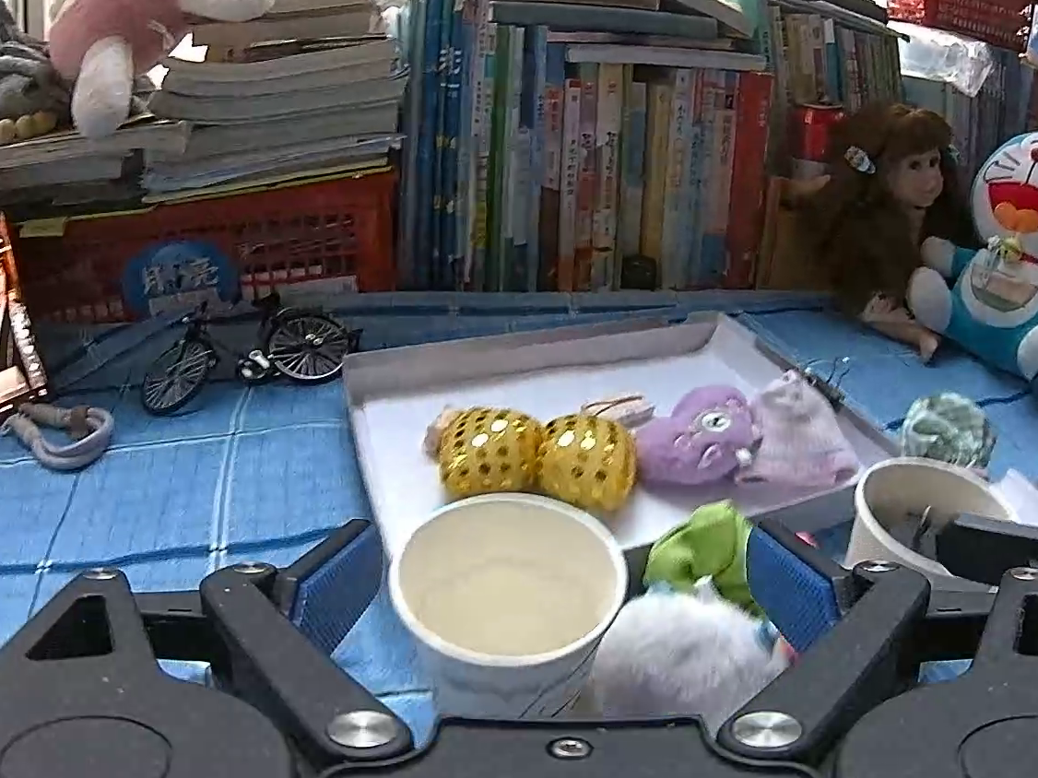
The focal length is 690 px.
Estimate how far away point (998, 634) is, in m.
0.07
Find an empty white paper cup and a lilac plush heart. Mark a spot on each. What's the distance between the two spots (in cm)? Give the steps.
Empty white paper cup: pixel (514, 599), depth ≈ 24.5 cm
Lilac plush heart: pixel (699, 433), depth ≈ 38.2 cm
Difference in the image plane ≈ 10.5 cm
Depth difference = 38.2 - 24.5 = 13.7 cm
Straight-line distance = sqrt(difference in the image plane^2 + depth difference^2) = sqrt(10.5^2 + 13.7^2) = 17.3 cm
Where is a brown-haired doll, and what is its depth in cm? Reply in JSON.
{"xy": [888, 198], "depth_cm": 61.0}
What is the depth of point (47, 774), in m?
0.04
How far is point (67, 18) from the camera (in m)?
0.38
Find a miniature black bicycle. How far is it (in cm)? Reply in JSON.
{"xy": [250, 362], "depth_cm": 47.6}
